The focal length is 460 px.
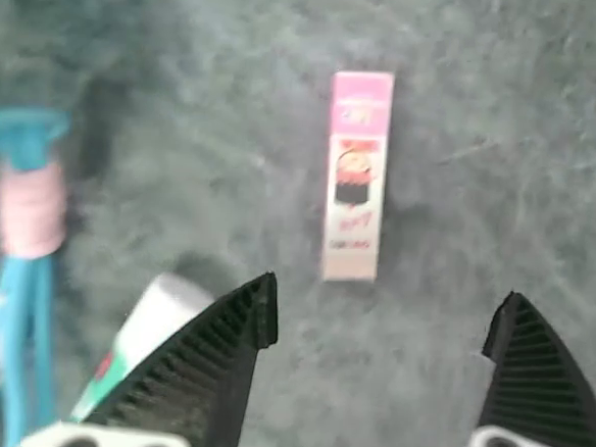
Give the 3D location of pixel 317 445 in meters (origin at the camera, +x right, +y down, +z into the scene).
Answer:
(0.007, 0.077, 0.162)

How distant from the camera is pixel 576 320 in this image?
157 mm

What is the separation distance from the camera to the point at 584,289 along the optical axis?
15.5 centimetres

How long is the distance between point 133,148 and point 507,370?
0.403 feet

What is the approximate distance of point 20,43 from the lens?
5.65 inches

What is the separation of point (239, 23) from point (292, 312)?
0.312ft

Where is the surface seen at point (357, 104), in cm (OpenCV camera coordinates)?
(1.8, -3.5, 13.6)

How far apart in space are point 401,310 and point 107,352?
0.327 ft

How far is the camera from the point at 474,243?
0.503 ft

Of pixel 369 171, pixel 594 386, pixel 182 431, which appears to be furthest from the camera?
pixel 594 386

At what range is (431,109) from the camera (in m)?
0.15

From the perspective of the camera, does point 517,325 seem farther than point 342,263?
No

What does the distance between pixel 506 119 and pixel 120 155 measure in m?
0.12

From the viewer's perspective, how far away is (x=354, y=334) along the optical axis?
0.515 feet

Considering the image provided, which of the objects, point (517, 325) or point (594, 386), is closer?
point (517, 325)

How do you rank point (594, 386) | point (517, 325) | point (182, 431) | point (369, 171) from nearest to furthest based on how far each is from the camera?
point (182, 431) → point (517, 325) → point (369, 171) → point (594, 386)

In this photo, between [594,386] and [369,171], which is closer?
[369,171]

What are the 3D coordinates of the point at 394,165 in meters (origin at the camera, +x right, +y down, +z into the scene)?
(0.032, -0.019, 0.150)

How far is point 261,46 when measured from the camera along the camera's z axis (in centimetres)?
14.6

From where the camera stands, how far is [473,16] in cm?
14.5

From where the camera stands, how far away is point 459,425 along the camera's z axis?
0.16 metres

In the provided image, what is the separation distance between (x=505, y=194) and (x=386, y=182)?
0.132 ft

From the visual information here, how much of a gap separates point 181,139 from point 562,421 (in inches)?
4.92
